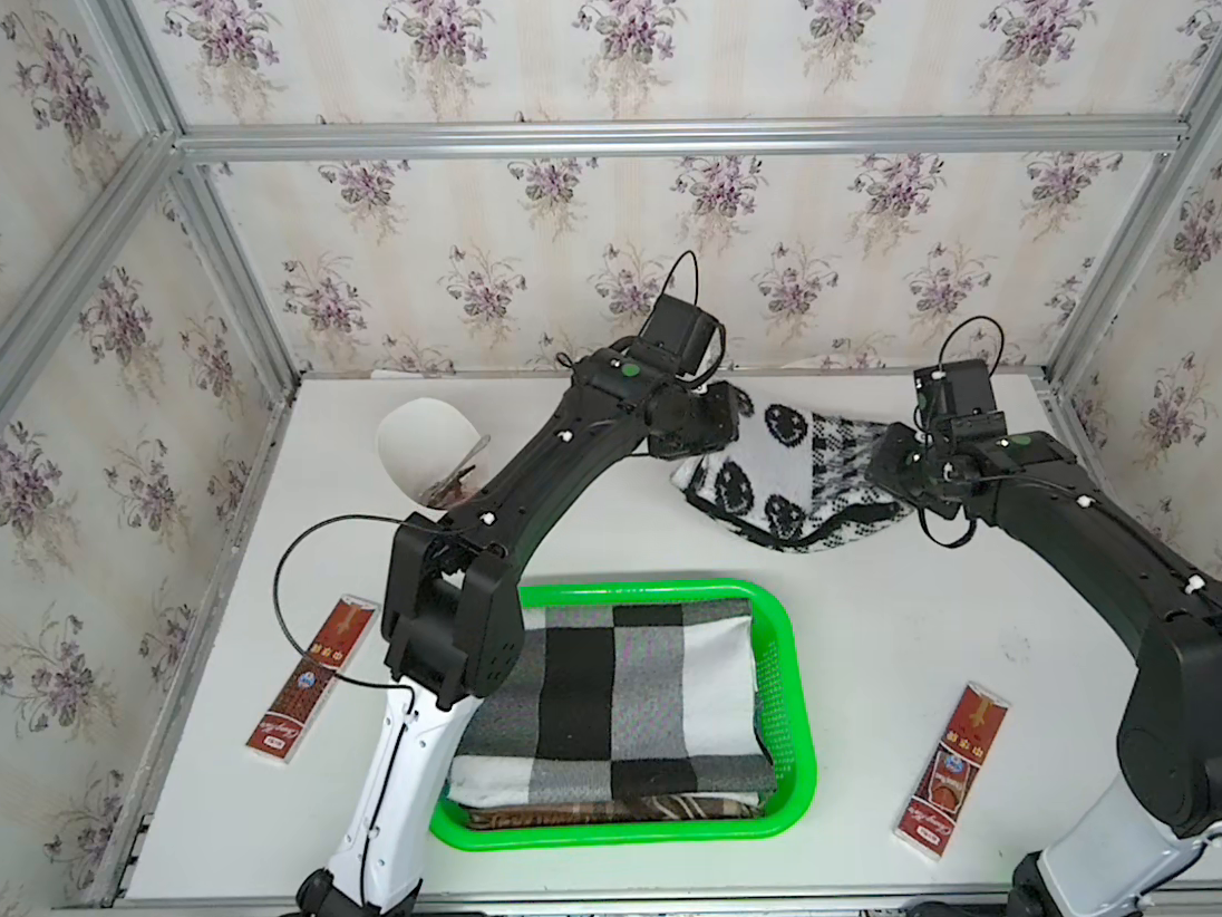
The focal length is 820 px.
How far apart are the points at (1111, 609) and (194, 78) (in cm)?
104.7
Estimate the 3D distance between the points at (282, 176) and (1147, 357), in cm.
114.0
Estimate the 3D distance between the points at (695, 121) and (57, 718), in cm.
93.3
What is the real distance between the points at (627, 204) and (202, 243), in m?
0.548
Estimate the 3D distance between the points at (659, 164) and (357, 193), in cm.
38.9
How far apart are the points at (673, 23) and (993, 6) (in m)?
0.351
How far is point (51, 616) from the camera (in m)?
0.791
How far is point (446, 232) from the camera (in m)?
1.089
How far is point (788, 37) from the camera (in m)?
0.911
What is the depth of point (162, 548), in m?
0.981
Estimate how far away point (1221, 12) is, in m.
0.886
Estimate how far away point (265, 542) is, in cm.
105.7
